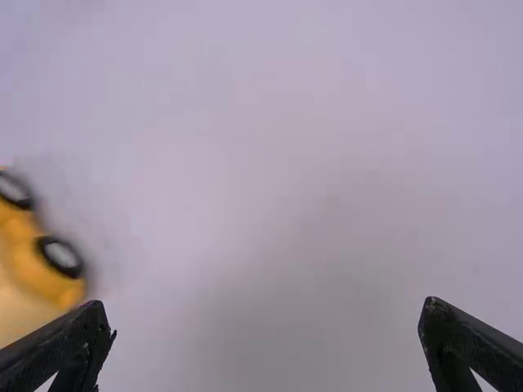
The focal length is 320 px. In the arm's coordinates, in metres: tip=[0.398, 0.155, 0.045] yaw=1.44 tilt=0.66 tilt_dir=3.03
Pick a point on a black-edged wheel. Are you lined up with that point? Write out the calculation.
Black-edged wheel: at (60, 255)
Spot straight below the gripper: (268, 295)
Offset right in the image: about -0.103 m
Offset up in the image: about 0.022 m
Image right, in the arm's axes = (cos(yaw), sin(yaw)) = (cos(1.44), sin(1.44)) = (0.130, 0.991)
Image up, in the arm's axes = (-sin(yaw), cos(yaw)) = (-0.991, 0.130)
Move = offset right * image right + offset up * image up = -0.103 * (0.130, 0.991) + 0.022 * (-0.991, 0.130) = (-0.035, -0.099) m
Target = tip + move = (0.398, 0.155) + (-0.035, -0.099) = (0.363, 0.056) m
Length of the move = sqrt((-0.035)^2 + (-0.099)^2) = 0.105 m
Lined up (within 0.02 m)? 0.105 >= 0.02, so no
